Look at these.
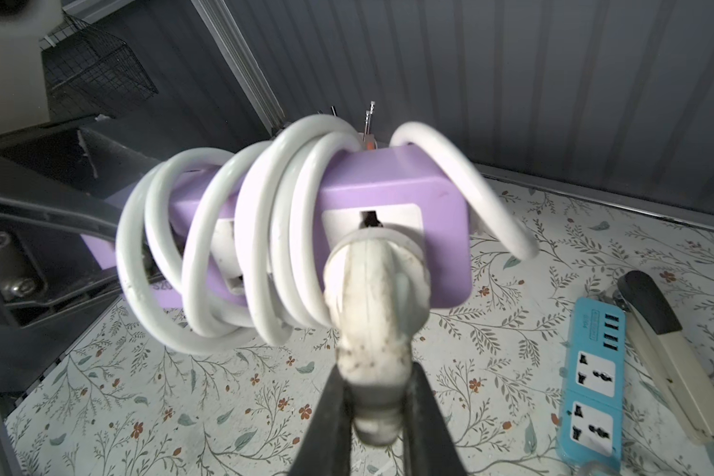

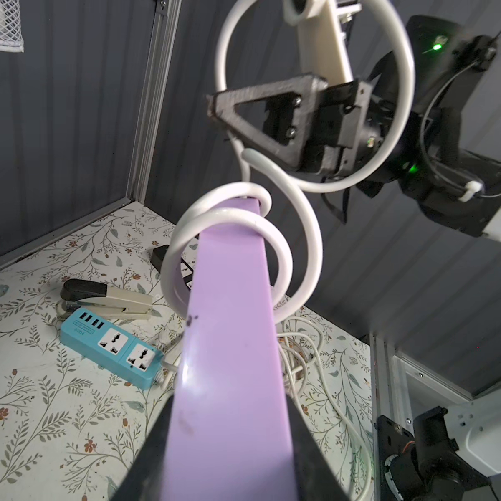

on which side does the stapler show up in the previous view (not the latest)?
right
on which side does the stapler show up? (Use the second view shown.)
left
